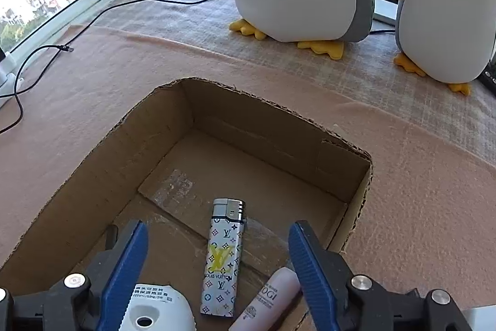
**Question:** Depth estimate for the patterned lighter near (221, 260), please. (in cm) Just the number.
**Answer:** 18.0

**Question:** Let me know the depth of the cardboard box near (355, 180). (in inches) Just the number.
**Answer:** 6.7

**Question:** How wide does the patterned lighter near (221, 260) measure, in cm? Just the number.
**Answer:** 2.3

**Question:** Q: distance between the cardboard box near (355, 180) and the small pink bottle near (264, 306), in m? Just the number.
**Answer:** 0.098

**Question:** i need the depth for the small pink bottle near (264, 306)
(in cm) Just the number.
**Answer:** 15.2

